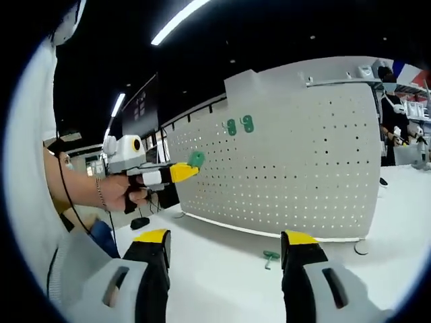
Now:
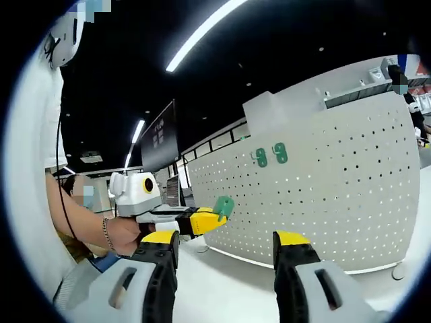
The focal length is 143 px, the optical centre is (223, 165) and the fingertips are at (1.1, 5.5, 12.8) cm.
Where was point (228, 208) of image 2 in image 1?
[200, 160]
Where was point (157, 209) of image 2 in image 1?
[143, 166]
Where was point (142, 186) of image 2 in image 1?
[132, 145]
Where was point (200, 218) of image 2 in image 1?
[177, 168]
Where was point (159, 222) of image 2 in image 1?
[146, 172]
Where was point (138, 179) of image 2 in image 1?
[129, 139]
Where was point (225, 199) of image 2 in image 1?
[197, 154]
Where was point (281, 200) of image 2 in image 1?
[247, 164]
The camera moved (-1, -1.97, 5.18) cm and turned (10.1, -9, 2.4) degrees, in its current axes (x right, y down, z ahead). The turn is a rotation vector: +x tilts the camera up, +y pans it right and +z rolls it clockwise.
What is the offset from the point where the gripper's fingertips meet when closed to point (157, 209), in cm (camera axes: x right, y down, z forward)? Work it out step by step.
Same point in image 1: (143, 166)
Lens distortion: too large to triangulate
Depth ≈ 22.1 cm
Right of the camera ≈ -11.4 cm
Down from the camera ≈ 7.7 cm
Offset = (right, down, depth) - fingertips = (-11.4, 7.7, 22.1) - (1.1, 5.5, 12.8) = (-12.5, 2.2, 9.3) cm
Is that point where the fingertips would close? no
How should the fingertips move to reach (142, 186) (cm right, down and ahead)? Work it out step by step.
Same point in image 1: (132, 145)
Lens distortion: too large to triangulate
Depth ≈ 19.9 cm
Right of the camera ≈ -12.9 cm
Down from the camera ≈ 3.3 cm
Offset = (right, down, depth) - fingertips = (-12.9, 3.3, 19.9) - (1.1, 5.5, 12.8) = (-14.0, -2.2, 7.1) cm
Is that point where the fingertips would close? no
